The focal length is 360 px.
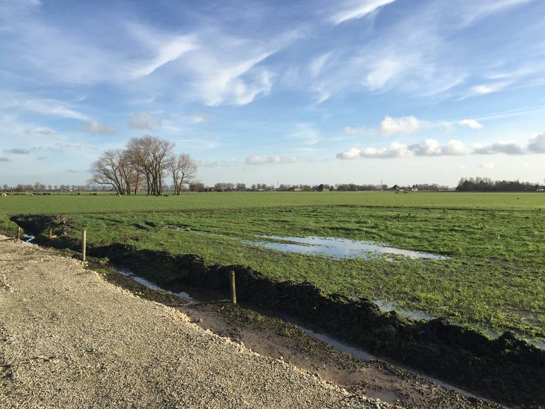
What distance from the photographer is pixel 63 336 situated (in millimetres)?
7410

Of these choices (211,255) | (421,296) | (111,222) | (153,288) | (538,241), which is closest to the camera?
(421,296)

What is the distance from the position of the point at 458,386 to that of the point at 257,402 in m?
3.68

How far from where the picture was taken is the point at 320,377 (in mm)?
6207

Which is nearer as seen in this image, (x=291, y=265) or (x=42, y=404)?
(x=42, y=404)

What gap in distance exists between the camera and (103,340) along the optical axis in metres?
7.29

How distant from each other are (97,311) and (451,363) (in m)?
8.20

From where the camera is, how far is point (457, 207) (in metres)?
50.4

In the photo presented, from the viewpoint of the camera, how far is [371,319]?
8.52 meters

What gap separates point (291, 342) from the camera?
7906mm

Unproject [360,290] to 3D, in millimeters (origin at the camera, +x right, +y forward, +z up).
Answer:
(2839, 11461, -2755)

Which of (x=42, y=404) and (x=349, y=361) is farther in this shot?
(x=349, y=361)

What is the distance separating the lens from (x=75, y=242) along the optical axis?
20.7m

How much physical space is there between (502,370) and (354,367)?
8.69ft

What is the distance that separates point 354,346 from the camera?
7.94m

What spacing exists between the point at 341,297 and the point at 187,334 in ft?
14.0

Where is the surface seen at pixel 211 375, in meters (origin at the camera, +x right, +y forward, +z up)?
(-1.02, 5.93, -2.86)

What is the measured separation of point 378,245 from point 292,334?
45.4ft

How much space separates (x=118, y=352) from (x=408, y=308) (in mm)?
7282

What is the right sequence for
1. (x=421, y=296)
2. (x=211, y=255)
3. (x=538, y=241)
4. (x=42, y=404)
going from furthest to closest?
1. (x=538, y=241)
2. (x=211, y=255)
3. (x=421, y=296)
4. (x=42, y=404)

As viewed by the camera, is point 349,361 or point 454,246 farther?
point 454,246

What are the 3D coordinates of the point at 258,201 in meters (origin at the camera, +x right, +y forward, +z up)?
(-2.86, 72.69, 0.54)

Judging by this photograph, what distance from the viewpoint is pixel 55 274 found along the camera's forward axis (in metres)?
12.8
